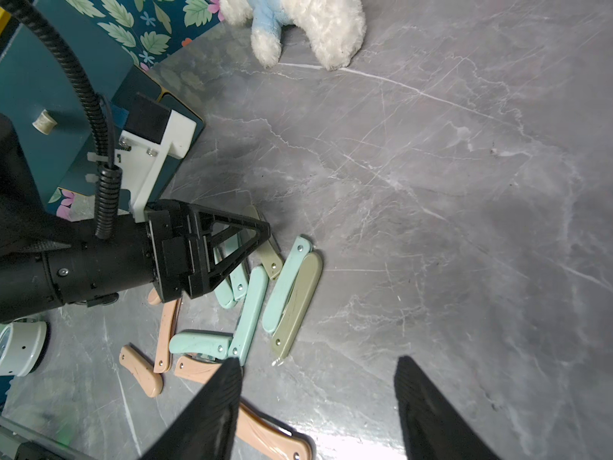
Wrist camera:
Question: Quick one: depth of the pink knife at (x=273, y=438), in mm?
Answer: about 232 millimeters

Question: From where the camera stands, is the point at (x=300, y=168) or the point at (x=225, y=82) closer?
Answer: the point at (x=300, y=168)

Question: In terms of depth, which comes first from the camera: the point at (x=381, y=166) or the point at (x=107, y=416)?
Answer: the point at (x=381, y=166)

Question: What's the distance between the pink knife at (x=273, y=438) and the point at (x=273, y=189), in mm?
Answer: about 239 millimeters

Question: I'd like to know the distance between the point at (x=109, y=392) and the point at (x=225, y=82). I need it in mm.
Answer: about 476 millimeters

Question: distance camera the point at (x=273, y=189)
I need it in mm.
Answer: about 325 millimeters

